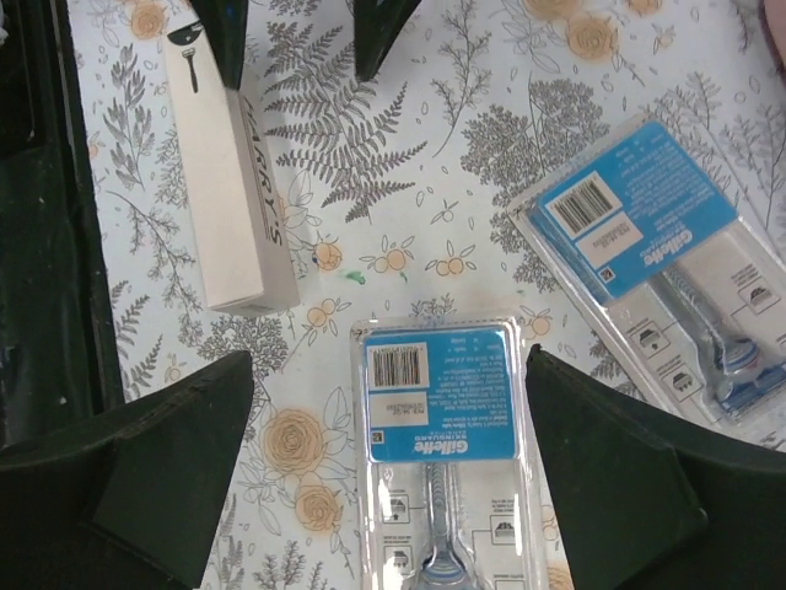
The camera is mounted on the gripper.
[request] If this photo were printed on thin paper and viewed from the printed side, on which side would the slim white cardboard box near (227, 166) be: left or right?
[reply] left
[request] Which vertical edge of the frame is the closest one to the slim white cardboard box near (227, 166), left or right?
[reply] left
